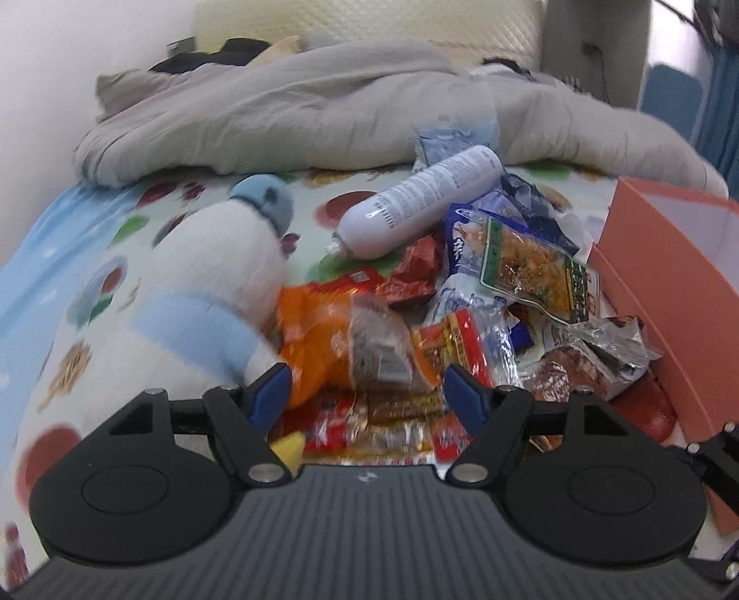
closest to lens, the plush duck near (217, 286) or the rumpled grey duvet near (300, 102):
The plush duck.
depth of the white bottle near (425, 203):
0.35 metres.
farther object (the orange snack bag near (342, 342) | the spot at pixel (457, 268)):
The spot at pixel (457, 268).
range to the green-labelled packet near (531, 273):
0.28 metres.
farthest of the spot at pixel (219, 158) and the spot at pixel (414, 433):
The spot at pixel (219, 158).
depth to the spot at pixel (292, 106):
0.48 metres.
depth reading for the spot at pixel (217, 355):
0.17 metres.
